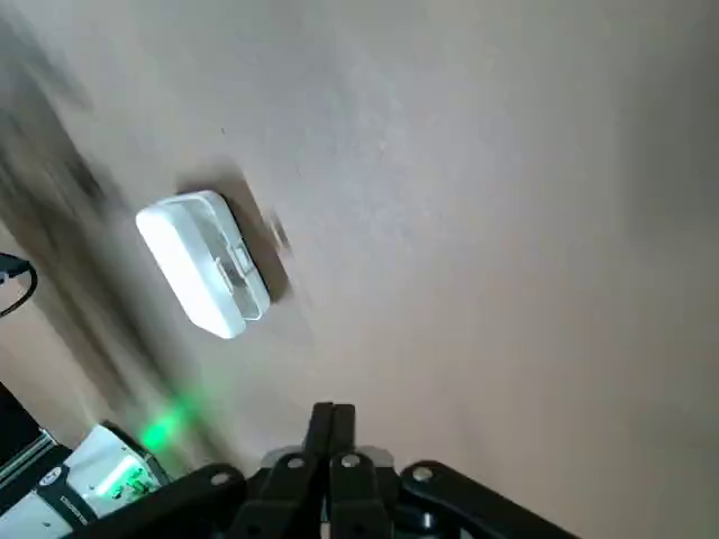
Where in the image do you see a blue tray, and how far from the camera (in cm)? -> Not in view.
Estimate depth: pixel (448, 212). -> 24 centimeters.
